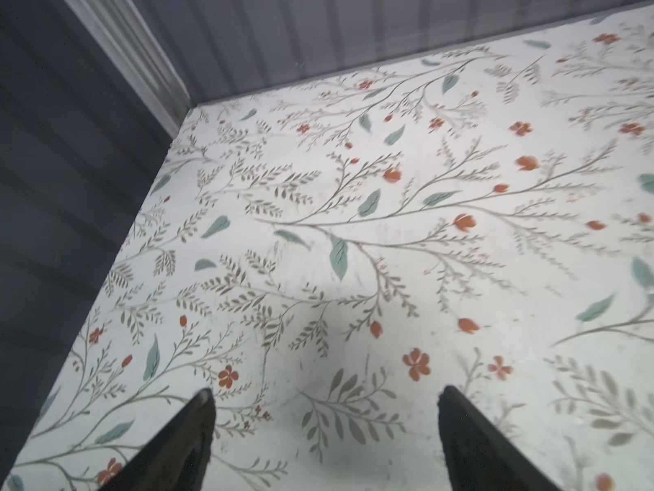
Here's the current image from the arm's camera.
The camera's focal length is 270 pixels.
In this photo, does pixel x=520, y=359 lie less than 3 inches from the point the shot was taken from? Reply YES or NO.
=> NO
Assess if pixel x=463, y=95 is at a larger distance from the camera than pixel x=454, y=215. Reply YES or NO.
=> YES
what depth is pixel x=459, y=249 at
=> 7.9 inches
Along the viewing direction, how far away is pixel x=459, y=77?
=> 11.7 inches
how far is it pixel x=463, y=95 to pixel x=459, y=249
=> 6.8 inches
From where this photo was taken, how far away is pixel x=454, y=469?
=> 3.3 inches
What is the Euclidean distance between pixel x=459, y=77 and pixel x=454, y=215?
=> 6.9 inches
